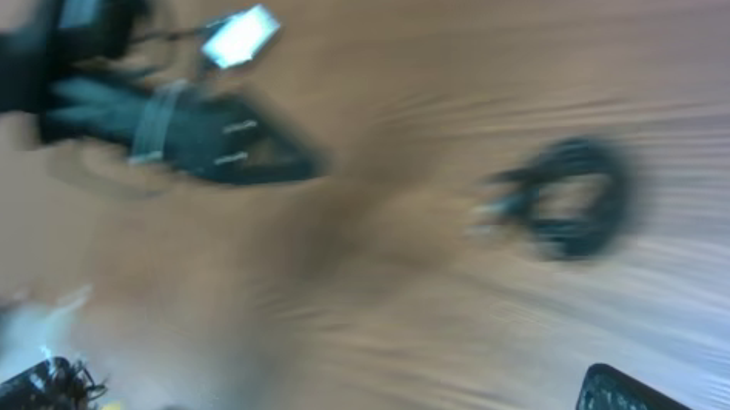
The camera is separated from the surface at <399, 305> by 51.2 centimetres.
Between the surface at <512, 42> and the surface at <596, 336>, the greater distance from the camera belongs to the surface at <512, 42>.
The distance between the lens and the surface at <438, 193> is 53.9 centimetres.
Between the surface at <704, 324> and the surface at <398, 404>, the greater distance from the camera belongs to the surface at <398, 404>.
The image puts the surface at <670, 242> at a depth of 40.0 centimetres.
